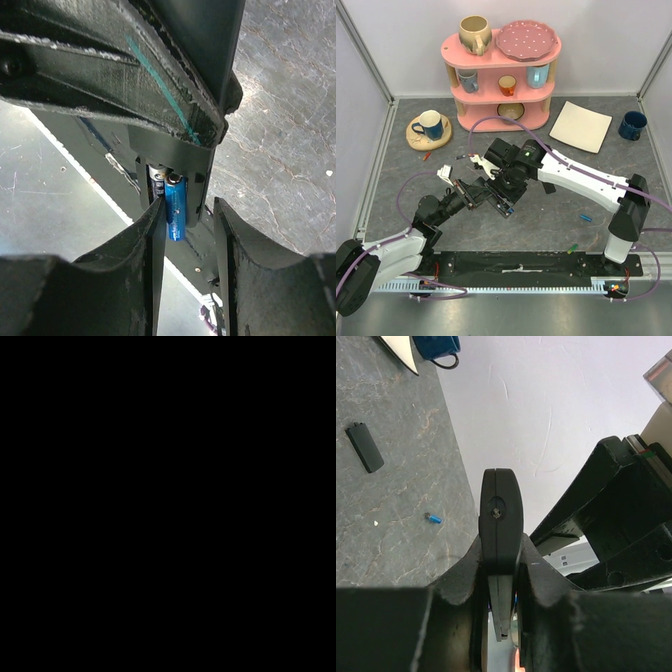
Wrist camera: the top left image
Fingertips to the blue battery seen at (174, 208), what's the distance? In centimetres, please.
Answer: The blue battery seen at (174, 208) is 1.1 centimetres away.
